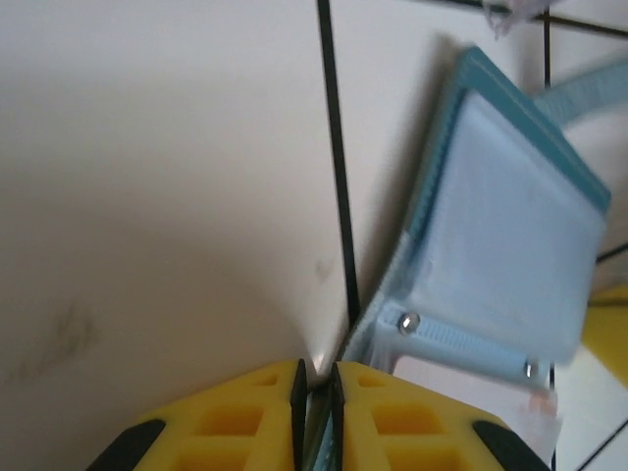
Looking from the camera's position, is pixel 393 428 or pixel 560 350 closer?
pixel 393 428

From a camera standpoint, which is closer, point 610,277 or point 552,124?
point 552,124

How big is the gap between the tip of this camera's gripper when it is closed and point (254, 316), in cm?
2.3

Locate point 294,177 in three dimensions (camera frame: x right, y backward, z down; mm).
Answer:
(-4, -91, -14)

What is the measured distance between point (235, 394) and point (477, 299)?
7.5cm

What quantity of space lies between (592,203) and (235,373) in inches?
5.64

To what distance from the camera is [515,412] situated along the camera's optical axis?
5.15 inches

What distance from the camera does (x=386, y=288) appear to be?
0.097 m

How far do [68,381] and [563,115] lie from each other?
164mm

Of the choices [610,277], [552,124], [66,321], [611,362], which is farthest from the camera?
[610,277]

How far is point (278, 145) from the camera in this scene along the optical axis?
88 mm

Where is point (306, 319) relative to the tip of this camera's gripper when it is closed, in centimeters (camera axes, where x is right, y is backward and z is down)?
(-0.3, -0.2, -1.4)

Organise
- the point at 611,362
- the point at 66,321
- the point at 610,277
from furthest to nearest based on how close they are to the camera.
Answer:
the point at 610,277, the point at 611,362, the point at 66,321

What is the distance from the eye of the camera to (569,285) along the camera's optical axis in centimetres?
14.1

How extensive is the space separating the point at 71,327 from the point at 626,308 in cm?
19.3

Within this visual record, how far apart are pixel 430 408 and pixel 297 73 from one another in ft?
0.246

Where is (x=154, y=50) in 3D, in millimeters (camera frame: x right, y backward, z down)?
(-30, -73, -35)

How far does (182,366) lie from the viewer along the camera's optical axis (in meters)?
0.080

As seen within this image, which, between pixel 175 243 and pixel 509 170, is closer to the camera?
pixel 175 243

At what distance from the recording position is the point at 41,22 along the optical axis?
63mm

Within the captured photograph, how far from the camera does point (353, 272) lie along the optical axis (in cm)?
10.2

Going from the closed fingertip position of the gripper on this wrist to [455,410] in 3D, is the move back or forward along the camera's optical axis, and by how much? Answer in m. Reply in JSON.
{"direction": "back", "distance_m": 0.027}

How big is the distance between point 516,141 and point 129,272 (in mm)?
111

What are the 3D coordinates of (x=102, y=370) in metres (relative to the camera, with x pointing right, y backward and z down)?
(-0.039, -0.072, 0.025)

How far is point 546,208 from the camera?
0.128 metres

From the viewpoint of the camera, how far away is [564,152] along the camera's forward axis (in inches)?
5.22

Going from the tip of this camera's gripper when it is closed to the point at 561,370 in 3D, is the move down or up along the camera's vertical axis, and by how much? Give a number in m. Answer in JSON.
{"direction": "down", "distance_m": 0.024}
